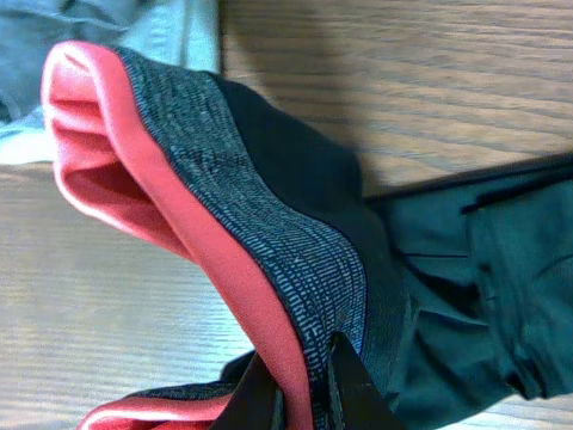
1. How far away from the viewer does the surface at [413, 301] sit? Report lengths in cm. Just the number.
26.0
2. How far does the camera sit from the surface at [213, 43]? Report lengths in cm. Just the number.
23.8
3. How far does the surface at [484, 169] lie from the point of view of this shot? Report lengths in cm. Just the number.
25.4
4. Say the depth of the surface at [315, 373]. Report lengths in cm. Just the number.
8.0
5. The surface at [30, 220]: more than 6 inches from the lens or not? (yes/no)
yes
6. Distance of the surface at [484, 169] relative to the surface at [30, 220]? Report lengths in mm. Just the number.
320
